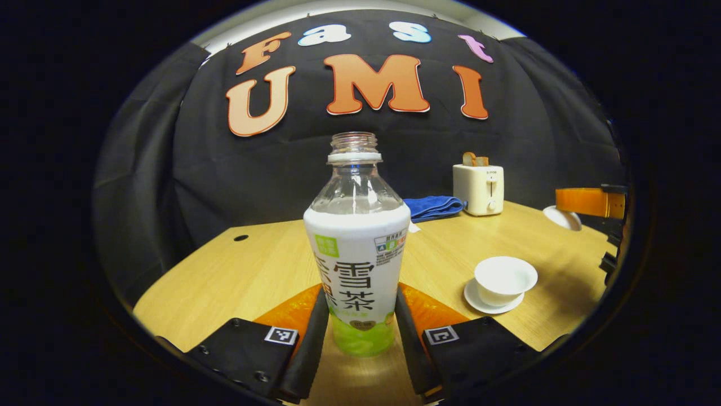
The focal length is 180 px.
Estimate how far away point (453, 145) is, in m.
0.557
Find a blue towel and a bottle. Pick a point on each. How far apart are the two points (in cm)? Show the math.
Blue towel: at (431, 207), depth ~ 47.1 cm
Bottle: at (356, 217), depth ~ 7.6 cm
Gap in the image plane ~ 19.9 cm
Depth gap = 47.1 - 7.6 = 39.5 cm
Straight-line distance = sqrt(gap in the image plane**2 + depth gap**2) = sqrt(19.9**2 + 39.5**2) = 44.2 cm
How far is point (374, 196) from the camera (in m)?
0.084
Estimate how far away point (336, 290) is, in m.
0.092
